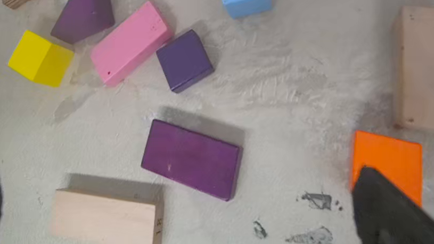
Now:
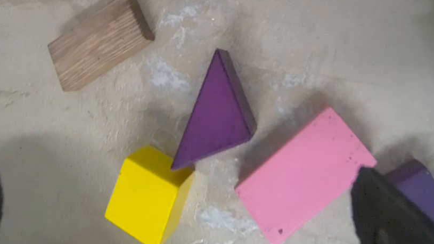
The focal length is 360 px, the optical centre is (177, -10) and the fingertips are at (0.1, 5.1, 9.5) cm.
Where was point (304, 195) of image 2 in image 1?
[124, 51]
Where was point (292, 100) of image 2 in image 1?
[136, 6]
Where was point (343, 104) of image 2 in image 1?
[165, 6]
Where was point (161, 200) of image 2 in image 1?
[40, 49]
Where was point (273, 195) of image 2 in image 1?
[108, 53]
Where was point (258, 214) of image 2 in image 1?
[98, 65]
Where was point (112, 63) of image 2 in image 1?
out of view
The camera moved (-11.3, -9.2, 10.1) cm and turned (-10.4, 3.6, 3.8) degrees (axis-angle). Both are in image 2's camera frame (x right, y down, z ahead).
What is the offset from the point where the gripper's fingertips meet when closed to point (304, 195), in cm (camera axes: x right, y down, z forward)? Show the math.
Same point in image 1: (124, 51)
Lens distortion: small
Corrected for the turn = (124, 51) rotated by (10.4, -3.6, -3.8) degrees = (104, -10)
Parallax in y = -10 − 195 = -205 px
Pixels from centre = -10 − (-10) = 0 px
Depth = (focal length × move down − pixels from centre × move ahead) ÷ parallax = (360 × (-9.2) − 0 × 10.1) ÷ (-205) = (-3312 − 0) ÷ (-205) = -3312 ÷ (-205) = 16.2 cm
Right of the camera ≈ 5.7 cm
Down from the camera ≈ 8.7 cm
Offset = (right, down, depth) − fingertips = (5.7, 8.7, 16.2) − (0.1, 5.1, 9.5) = (5.6, 3.6, 6.7) cm
Between the fingers? no
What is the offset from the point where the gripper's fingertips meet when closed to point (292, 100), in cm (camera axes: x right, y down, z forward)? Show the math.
Same point in image 1: (136, 6)
Lens distortion: small
Corrected for the turn = (136, 6) rotated by (10.4, -3.6, -3.8) degrees = (111, -56)
Parallax in x = 111 − 292 = -181 px
Pixels from centre = 111 − 177 = -66 px
Depth = (focal length × move right − pixels from centre × move ahead) ÷ parallax = (360 × (-11.3) − (-66) × 10.1) ÷ (-181) = (-4068 − (-666.6)) ÷ (-181) = -3401.4 ÷ (-181) = 18.8 cm
Right of the camera ≈ 6.0 cm
Down from the camera ≈ 5.4 cm
Offset = (right, down, depth) − fingertips = (6.0, 5.4, 18.8) − (0.1, 5.1, 9.5) = (5.9, 0.3, 9.3) cm
Between the fingers? no
